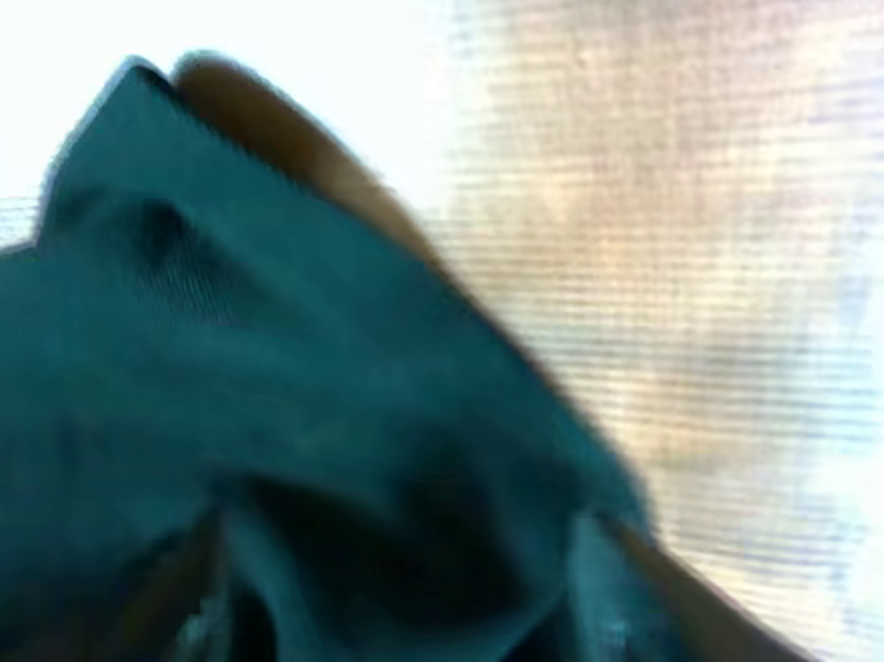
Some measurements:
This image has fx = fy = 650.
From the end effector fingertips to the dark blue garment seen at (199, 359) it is 50 millimetres.
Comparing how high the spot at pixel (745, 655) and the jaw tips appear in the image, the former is lower.
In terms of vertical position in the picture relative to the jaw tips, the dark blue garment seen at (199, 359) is further up.
